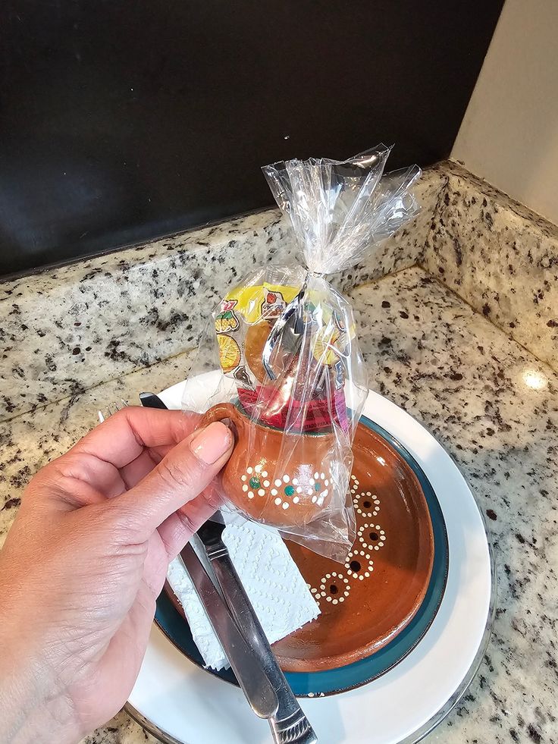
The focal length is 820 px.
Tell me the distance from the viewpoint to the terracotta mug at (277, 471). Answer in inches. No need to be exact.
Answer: 16
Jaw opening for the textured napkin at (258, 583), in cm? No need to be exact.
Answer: 7
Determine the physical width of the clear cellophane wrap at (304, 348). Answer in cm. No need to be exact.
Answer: 8
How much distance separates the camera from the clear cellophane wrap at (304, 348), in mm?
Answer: 422
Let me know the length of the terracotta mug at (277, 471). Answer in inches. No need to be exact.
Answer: 3
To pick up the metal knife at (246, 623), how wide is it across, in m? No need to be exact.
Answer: 0.02
